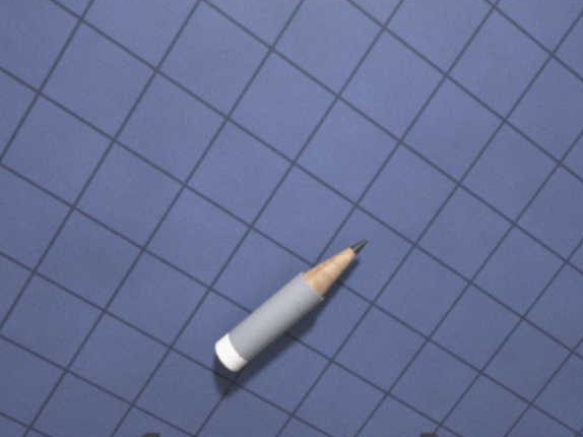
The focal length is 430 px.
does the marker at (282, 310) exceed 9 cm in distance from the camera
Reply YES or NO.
YES

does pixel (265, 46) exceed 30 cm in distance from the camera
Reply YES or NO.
NO

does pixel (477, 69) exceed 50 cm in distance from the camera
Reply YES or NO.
NO

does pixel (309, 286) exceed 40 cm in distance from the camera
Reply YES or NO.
NO

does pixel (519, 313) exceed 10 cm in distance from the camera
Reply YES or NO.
YES

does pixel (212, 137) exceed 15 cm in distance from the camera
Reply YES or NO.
YES

